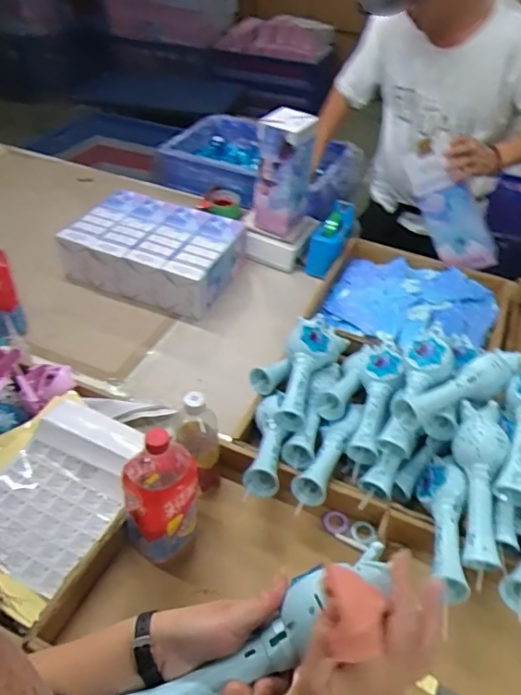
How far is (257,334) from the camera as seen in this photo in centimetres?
120.4

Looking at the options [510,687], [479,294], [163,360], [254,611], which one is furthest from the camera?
[479,294]

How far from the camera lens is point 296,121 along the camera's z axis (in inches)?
45.56

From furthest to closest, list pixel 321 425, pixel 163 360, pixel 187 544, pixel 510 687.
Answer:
pixel 163 360
pixel 321 425
pixel 187 544
pixel 510 687

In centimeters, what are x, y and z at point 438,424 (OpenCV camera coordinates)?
(27.3, 11.9, 84.6)

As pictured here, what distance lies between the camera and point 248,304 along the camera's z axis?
1.255 meters

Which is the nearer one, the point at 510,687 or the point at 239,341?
the point at 510,687

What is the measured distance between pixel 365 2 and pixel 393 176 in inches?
18.07

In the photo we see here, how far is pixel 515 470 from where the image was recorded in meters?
0.754

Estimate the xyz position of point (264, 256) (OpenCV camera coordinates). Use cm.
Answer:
(1.0, -21.7, 131.5)

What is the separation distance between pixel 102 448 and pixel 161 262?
17.32 inches

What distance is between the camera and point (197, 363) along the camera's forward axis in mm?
1065

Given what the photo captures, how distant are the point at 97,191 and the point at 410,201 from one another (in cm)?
86.6

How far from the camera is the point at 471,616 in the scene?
2.396ft

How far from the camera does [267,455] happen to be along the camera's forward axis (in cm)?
81.7

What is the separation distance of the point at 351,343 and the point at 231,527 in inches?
17.27

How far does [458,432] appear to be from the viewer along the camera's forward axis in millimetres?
824

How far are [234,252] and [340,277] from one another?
24.7 centimetres

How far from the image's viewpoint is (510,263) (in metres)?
2.286

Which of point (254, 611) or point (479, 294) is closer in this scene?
point (254, 611)

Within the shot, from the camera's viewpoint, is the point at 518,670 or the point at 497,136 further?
the point at 497,136

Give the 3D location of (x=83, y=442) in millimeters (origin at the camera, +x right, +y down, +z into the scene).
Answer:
(-266, 142, 826)

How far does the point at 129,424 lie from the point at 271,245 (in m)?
0.601
